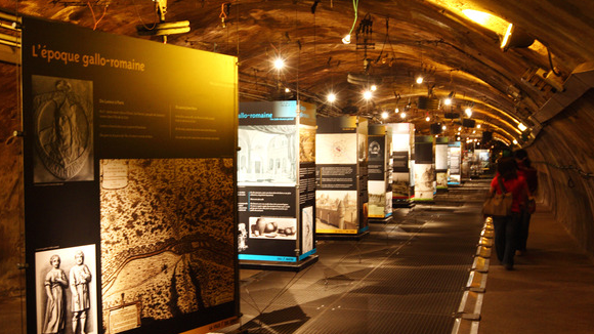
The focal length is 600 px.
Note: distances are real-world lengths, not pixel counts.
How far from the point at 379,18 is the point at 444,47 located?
2.19 meters

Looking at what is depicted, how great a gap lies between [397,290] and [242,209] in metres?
2.69

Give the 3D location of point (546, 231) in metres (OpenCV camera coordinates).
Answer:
(5.85, 1.50, 14.50)

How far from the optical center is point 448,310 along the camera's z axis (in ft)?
23.6

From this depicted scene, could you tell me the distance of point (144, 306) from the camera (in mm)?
3867

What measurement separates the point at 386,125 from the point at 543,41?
12959 millimetres

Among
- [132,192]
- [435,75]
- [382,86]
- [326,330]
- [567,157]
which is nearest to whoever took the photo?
[132,192]

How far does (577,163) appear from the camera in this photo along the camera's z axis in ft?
33.0

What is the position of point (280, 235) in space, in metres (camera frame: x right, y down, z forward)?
(-0.27, 1.06, 9.36)

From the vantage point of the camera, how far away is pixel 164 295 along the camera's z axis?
13.1 feet

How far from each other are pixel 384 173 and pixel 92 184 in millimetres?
13847

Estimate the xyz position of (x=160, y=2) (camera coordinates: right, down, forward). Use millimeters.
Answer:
(-1122, -1349, 4837)

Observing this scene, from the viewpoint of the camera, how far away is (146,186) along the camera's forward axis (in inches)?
153

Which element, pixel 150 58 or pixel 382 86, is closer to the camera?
pixel 150 58

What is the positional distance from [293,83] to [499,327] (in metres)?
12.3

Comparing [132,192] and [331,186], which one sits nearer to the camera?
[132,192]

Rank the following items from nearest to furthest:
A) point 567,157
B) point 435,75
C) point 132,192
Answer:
point 132,192, point 567,157, point 435,75

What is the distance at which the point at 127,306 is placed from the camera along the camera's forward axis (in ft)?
12.4

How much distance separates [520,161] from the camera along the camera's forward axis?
11.0 meters

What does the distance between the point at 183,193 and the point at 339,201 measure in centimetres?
928

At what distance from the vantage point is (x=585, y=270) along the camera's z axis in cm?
962

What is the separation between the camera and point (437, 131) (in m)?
28.0
